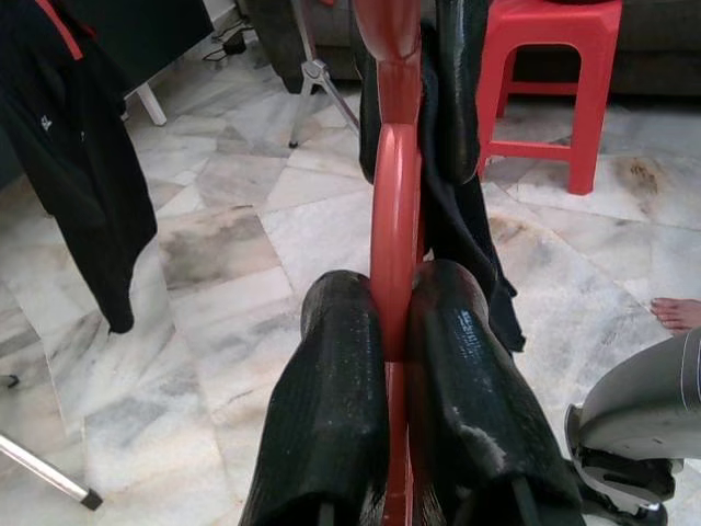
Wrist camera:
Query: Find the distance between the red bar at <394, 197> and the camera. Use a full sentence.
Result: Measured from the camera, the red bar at <394, 197> is 8.8 cm away.
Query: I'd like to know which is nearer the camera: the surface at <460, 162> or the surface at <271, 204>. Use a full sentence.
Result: Comparing the surface at <460, 162> with the surface at <271, 204>, the nearer to the camera is the surface at <460, 162>.
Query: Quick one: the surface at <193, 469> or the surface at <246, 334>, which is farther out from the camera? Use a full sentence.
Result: Depth comparison of the surface at <246, 334> and the surface at <193, 469>: the farther is the surface at <246, 334>.
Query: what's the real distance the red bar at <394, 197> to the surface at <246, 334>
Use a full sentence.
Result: As the crow flies, the red bar at <394, 197> to the surface at <246, 334> is 97.5 cm.
